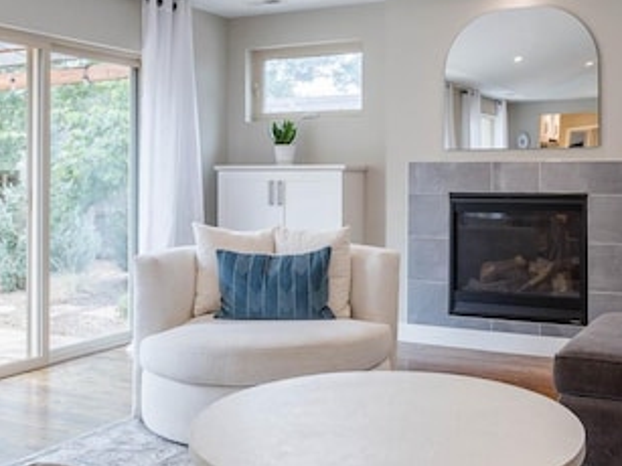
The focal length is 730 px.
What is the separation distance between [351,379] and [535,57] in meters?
2.97

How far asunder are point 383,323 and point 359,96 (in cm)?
248

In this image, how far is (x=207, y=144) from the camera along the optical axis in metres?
5.78

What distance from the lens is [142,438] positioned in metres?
3.23

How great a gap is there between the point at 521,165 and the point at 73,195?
114 inches

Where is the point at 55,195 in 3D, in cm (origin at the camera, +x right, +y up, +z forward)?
(-157, 24, 469)

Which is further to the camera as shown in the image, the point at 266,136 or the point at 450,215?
the point at 266,136

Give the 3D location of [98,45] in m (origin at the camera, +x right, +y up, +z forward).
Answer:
(-1.36, 1.22, 4.80)

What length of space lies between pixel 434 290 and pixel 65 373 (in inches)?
92.8

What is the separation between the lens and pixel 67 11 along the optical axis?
4.55 meters

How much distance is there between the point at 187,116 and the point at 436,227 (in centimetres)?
194

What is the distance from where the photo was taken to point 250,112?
5.92 meters

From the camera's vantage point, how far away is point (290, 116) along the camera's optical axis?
227 inches

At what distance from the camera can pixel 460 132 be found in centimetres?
487

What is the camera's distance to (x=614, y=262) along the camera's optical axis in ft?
14.3

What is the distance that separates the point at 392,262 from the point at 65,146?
7.81 feet

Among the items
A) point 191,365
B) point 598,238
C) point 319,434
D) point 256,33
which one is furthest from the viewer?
point 256,33

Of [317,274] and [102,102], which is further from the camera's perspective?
[102,102]

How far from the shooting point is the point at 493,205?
4764 mm

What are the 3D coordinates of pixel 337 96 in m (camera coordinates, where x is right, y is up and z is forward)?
(0.21, 1.06, 5.57)

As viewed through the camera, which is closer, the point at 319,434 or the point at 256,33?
the point at 319,434

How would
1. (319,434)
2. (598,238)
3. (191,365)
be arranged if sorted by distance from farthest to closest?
(598,238) > (191,365) > (319,434)

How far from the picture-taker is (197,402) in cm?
308
